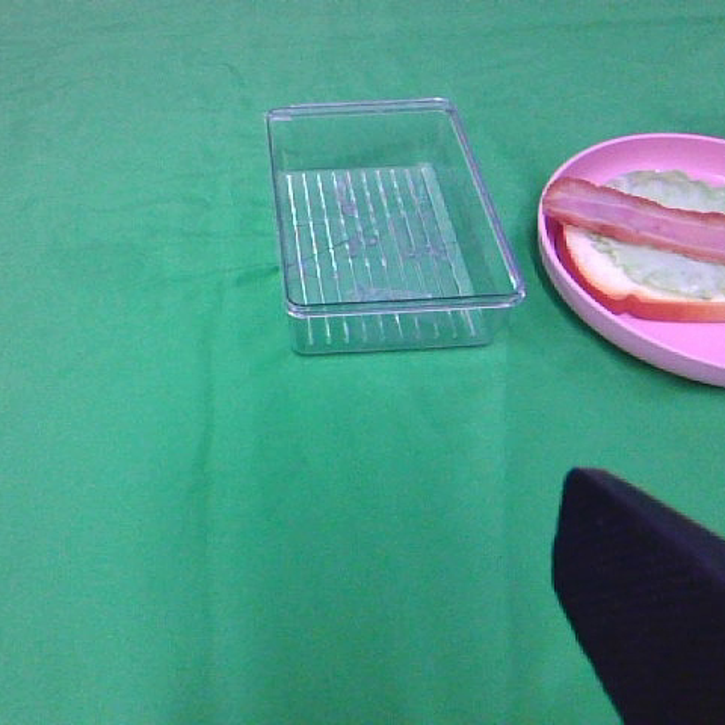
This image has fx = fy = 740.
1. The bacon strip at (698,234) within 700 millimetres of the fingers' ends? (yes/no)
Yes.
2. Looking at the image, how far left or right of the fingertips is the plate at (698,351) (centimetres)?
Right by 25.9 centimetres.
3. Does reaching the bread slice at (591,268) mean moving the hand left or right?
Right.
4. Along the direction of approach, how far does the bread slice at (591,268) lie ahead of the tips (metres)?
0.338 metres.
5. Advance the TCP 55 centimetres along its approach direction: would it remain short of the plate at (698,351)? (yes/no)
No.
